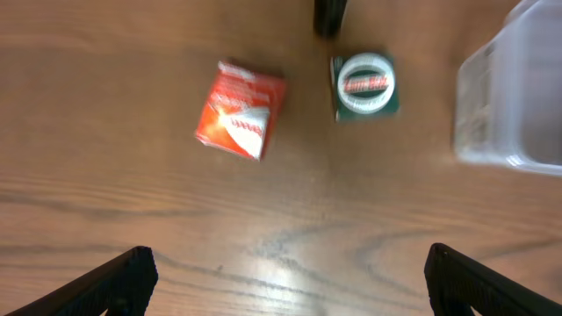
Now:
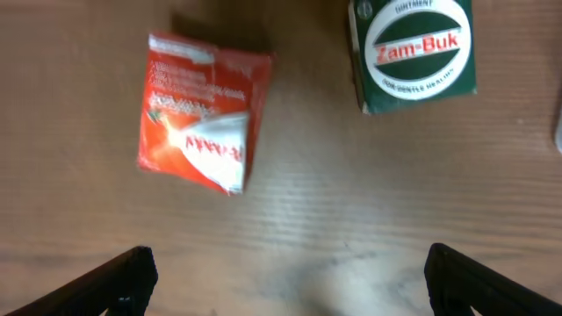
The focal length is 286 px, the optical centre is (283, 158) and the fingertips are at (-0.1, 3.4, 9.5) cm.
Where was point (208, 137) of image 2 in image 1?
[244, 120]
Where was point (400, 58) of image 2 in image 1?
[357, 88]
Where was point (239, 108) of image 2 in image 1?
[265, 104]
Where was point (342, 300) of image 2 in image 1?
[320, 263]
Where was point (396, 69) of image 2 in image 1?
[354, 94]
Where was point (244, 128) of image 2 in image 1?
[266, 117]
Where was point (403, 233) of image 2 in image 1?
[364, 208]
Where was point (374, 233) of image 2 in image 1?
[344, 208]
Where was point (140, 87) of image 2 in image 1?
[205, 91]
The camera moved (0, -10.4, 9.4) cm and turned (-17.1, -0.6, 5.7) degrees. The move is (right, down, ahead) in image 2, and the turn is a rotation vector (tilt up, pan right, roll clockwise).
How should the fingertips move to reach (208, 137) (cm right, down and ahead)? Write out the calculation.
Same point in image 1: (244, 120)
Lens distortion: small
With the camera's turn undone = (244, 120) rotated by (17.1, 0.6, -5.7) degrees = (235, 31)
Shift in y = 31 - 137 = -106 px
Pixels from centre = 31 - 158 = -127 px
Depth = (focal length * move down - pixels from centre * move ahead) / shift = (286 * (-10.4) - (-127) * 9.4) / (-106) = (-2974.4 - (-1193.8)) / (-106) = -1780.6 / (-106) = 16.8 cm
Right of the camera = (x - centre x) * depth / focal length = (208 - 283) * 16.8 / 286 = -4.4 cm
Down from the camera = (y - centre y) * depth / focal length = (137 - 158) * 16.8 / 286 = -1.2 cm
From the fingertips = (right, down, depth) - fingertips = (-4.4, -1.2, 16.8) - (-0.1, 3.4, 9.5) = (-4.3, -4.6, 7.3) cm
If I closed now, would that point be between the fingertips? no
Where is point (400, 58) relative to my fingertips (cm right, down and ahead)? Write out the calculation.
Same point in image 1: (357, 88)
Lens distortion: small
With the camera's turn undone = (357, 88) rotated by (17.1, 0.6, -5.7) degrees = (358, -22)
Shift in y = -22 - 58 = -80 px
Pixels from centre = -22 - 158 = -180 px
Depth = (focal length * move down - pixels from centre * move ahead) / shift = (286 * (-10.4) - (-180) * 9.4) / (-80) = (-2974.4 - (-1692)) / (-80) = -1282.4 / (-80) = 16.0 cm
Right of the camera = (x - centre x) * depth / focal length = (400 - 283) * 16.0 / 286 = 6.5 cm
Down from the camera = (y - centre y) * depth / focal length = (58 - 158) * 16.0 / 286 = -5.6 cm
From the fingertips = (right, down, depth) - fingertips = (6.5, -5.6, 16.0) - (-0.1, 3.4, 9.5) = (6.6, -9.0, 6.5) cm
If I closed now, would that point be between the fingertips? no
